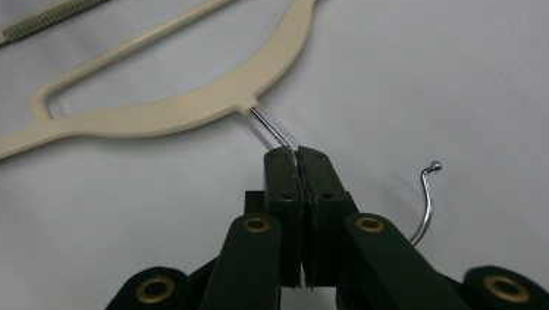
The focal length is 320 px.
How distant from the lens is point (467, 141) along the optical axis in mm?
133

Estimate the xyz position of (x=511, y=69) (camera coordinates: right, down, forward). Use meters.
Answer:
(0.109, -0.039, 0.149)

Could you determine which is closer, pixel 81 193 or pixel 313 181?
pixel 313 181

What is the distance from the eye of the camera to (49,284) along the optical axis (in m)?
0.11

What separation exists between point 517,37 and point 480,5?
0.03 metres

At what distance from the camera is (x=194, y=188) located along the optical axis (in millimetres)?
125

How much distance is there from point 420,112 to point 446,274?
0.07m

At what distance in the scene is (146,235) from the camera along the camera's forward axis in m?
0.12

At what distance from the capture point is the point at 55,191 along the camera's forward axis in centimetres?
12.5

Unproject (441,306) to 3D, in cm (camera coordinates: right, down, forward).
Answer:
(2.6, 2.3, 5.0)

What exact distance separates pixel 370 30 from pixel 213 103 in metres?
0.09

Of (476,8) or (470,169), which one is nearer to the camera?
(470,169)

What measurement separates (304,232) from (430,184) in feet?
0.23

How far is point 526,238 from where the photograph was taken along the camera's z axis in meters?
0.11

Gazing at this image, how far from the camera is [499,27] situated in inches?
6.38

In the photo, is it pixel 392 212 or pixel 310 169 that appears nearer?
pixel 310 169

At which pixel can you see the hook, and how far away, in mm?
(270, 131), 134 mm

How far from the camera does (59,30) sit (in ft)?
0.55
